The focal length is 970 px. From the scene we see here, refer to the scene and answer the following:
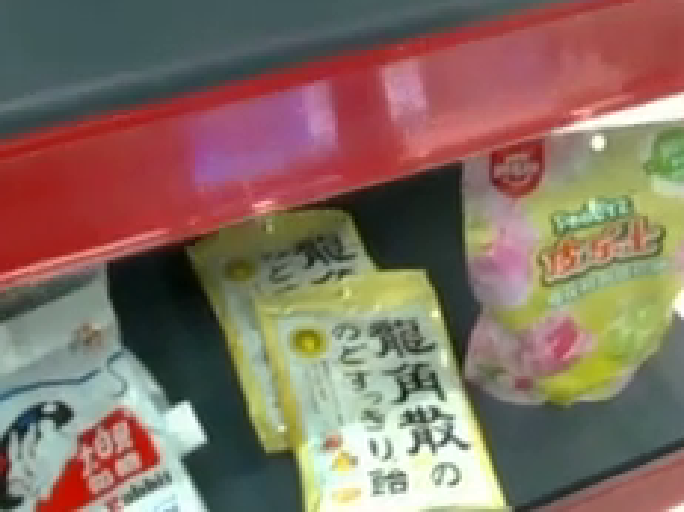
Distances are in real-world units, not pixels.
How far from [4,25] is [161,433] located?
0.384 m

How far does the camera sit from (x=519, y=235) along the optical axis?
602 mm

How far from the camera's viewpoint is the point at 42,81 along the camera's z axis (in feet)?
0.857

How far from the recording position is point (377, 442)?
64.0cm

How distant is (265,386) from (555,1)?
427 mm

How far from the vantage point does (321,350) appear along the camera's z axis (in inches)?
26.71

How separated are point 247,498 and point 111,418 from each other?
4.02 inches

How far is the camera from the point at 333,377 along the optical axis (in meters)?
0.667

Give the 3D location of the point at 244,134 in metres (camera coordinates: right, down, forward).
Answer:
(-0.028, -0.034, 0.272)

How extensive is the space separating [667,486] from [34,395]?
1.423ft

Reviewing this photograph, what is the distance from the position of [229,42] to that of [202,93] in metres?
0.019

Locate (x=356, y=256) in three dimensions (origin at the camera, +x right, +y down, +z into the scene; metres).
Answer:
(0.009, 0.000, 0.752)

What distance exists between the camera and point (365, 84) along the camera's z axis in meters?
0.280

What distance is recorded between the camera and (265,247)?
75.1 cm

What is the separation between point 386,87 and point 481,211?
31.9 centimetres

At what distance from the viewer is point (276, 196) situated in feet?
0.928

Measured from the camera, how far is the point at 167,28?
0.279 meters

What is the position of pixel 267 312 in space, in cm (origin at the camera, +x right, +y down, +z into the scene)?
(-5.6, 4.0, 70.0)
